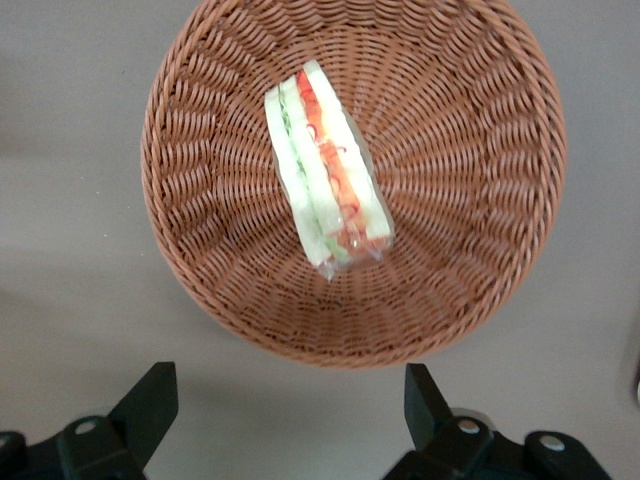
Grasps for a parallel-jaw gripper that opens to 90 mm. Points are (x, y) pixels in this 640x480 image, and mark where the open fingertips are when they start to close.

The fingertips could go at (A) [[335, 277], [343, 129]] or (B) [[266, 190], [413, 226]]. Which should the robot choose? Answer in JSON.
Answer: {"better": "B", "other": "slips"}

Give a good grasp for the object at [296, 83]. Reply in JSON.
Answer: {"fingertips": [[276, 230], [397, 157]]}

